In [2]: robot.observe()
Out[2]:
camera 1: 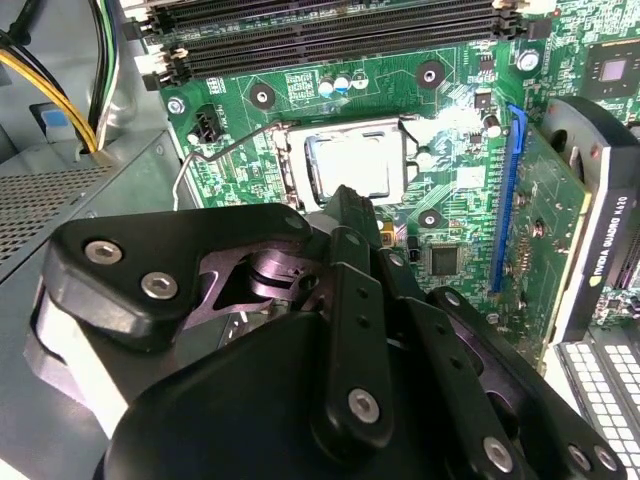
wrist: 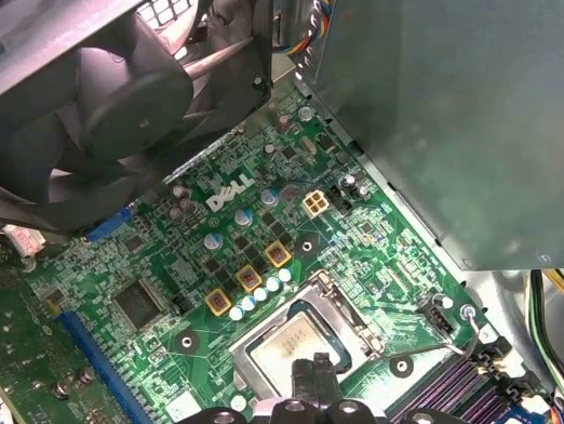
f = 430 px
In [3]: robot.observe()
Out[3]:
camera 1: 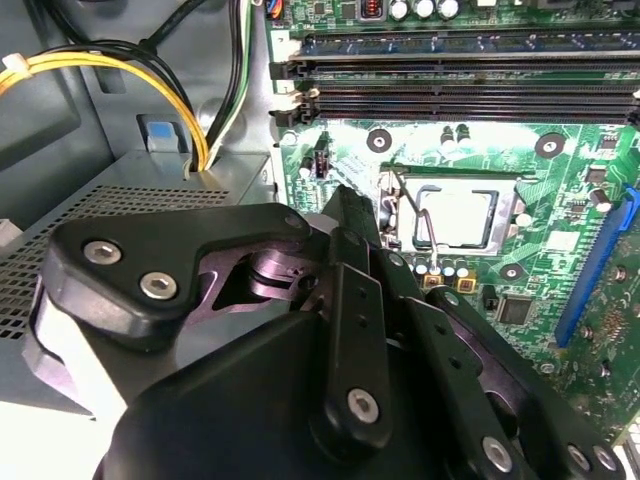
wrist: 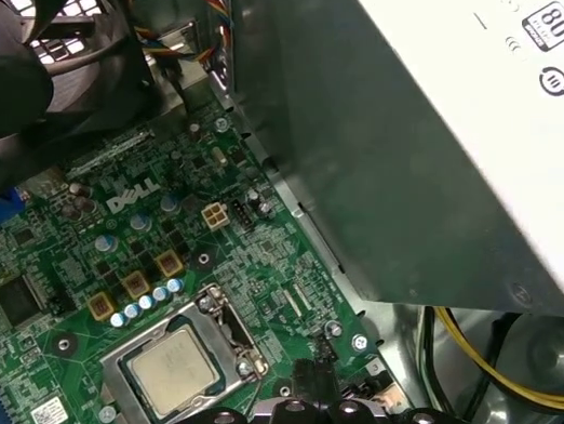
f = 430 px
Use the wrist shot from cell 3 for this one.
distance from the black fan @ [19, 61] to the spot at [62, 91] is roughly four centimetres
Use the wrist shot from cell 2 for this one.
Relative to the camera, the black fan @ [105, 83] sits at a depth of eleven centimetres.
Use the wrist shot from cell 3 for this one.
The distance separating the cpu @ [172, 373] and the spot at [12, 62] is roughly fourteen centimetres.
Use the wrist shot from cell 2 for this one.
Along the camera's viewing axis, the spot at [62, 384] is sixteen centimetres out.
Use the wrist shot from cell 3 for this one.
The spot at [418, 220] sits twelve centimetres from the camera.
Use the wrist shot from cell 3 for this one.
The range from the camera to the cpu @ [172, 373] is twenty centimetres.
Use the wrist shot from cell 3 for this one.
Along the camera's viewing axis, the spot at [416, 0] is nine centimetres out.
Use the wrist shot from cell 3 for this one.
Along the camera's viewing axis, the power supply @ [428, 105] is nine centimetres out.
